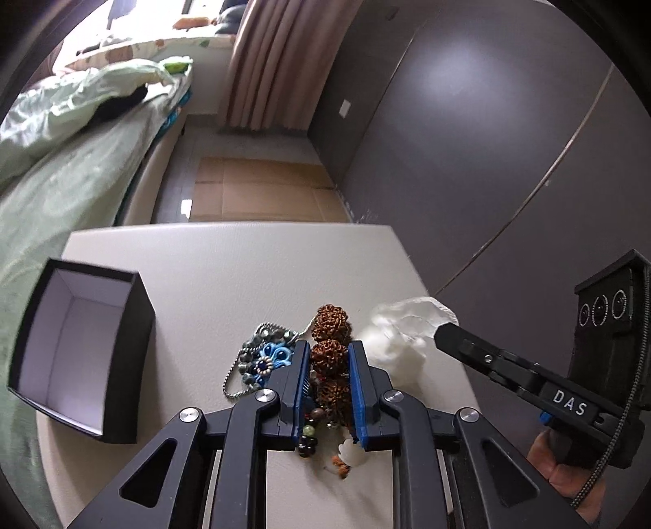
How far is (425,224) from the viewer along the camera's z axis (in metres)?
0.694

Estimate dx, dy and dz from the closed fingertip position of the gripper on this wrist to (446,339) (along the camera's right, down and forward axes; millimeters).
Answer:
(71, -1, 4)

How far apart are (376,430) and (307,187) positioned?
1.154 metres

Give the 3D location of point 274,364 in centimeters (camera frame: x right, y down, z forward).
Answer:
(-3.8, 5.8, 17.1)

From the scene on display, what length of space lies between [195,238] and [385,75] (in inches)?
39.93

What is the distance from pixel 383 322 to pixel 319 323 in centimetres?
5.8

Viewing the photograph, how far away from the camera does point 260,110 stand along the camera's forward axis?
1145 mm

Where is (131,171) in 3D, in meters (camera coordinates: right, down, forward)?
(-0.418, -0.240, 0.374)

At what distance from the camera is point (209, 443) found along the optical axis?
6.4cm

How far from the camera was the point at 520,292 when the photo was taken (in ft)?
1.430

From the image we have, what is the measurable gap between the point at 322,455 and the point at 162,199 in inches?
40.02

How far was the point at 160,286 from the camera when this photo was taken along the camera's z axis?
189mm

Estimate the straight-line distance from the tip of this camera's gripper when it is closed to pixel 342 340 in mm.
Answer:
10

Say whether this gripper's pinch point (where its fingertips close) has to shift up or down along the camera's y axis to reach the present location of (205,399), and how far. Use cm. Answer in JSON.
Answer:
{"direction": "down", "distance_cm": 5.0}

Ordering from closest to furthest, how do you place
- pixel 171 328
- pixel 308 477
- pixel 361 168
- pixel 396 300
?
pixel 308 477
pixel 171 328
pixel 396 300
pixel 361 168

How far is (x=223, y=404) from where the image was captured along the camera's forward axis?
0.514ft

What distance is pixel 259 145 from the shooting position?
4.051 feet

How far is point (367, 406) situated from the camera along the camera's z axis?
0.246 ft

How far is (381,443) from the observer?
6.5 cm

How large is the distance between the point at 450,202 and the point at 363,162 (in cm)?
48.5

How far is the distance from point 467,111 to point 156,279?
76.7 cm

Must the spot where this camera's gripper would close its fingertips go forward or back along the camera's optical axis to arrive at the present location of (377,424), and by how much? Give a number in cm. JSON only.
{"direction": "back", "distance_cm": 6.1}

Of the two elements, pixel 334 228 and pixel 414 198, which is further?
pixel 414 198

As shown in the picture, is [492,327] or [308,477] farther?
[492,327]

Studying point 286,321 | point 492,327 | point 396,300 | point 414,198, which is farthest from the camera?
point 414,198

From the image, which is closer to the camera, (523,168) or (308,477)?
(308,477)

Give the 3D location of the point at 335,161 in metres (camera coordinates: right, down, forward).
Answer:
(0.043, -0.618, 1.165)
